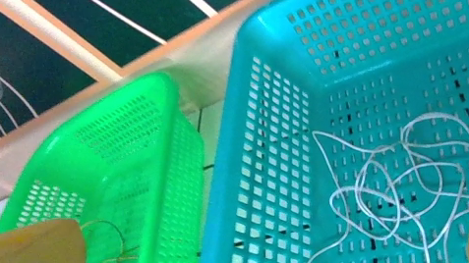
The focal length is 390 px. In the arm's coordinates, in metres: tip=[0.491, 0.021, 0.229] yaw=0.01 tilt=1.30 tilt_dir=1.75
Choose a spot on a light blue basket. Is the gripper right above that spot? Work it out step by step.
Light blue basket: pixel (454, 21)
Spot straight below the gripper: below the picture
Gap right in the picture ≈ 0.082 m
Gap up in the picture ≈ 0.247 m
Picture right, in the arm's axes = (cos(yaw), sin(yaw)) = (cos(0.01), sin(0.01)) = (1.000, 0.010)
Picture up, in the arm's axes = (-sin(yaw), cos(yaw)) = (-0.010, 1.000)
Move = gap right * picture right + gap up * picture up = 0.082 * (1.000, 0.010) + 0.247 * (-0.010, 1.000) = (0.080, 0.248) m
Goal = tip + move = (0.491, 0.021) + (0.080, 0.248) = (0.571, 0.269) m
Length of the move = sqrt(0.080^2 + 0.248^2) = 0.261 m
Lined up (within 0.02 m)? 0.261 >= 0.02, so no
